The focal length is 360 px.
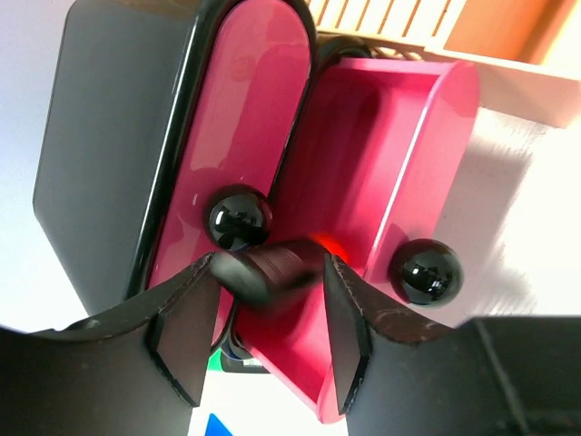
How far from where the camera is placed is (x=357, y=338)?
0.079 m

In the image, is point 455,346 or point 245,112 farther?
point 245,112

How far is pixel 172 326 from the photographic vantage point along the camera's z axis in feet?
0.287

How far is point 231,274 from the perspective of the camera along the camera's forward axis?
0.402ft

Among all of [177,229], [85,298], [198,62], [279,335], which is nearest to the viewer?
[198,62]

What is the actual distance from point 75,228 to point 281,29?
0.157 m

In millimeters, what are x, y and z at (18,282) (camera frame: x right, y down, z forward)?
(-311, 71, 413)

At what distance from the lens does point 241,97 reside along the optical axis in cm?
14.5

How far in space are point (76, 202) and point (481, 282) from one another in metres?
0.249

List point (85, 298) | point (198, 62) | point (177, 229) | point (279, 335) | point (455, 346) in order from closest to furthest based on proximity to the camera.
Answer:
1. point (455, 346)
2. point (198, 62)
3. point (177, 229)
4. point (85, 298)
5. point (279, 335)

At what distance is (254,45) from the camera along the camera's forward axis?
0.458 feet

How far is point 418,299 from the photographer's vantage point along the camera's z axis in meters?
0.148

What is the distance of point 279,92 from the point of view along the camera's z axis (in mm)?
155

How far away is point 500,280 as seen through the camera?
0.214 m

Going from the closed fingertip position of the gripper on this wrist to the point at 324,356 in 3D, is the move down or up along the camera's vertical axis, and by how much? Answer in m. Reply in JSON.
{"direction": "down", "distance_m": 0.061}

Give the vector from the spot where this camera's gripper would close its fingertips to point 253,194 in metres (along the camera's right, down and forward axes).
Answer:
(-0.007, -0.028, 0.001)

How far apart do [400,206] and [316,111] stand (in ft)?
0.283

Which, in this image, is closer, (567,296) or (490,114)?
(567,296)

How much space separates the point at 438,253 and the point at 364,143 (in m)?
0.080

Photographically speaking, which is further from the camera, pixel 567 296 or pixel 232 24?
pixel 567 296

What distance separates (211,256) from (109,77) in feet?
0.379

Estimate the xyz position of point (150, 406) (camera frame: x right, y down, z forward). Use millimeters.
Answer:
(-28, 39, 75)

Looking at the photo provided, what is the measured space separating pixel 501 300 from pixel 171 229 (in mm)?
194

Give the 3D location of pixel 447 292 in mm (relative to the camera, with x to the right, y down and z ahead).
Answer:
(67, 29, 145)

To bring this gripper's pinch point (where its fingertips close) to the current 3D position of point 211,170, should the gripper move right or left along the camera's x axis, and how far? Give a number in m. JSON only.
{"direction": "left", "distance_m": 0.025}

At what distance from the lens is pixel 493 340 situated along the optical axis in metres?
0.033

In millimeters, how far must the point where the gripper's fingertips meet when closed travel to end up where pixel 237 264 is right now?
29
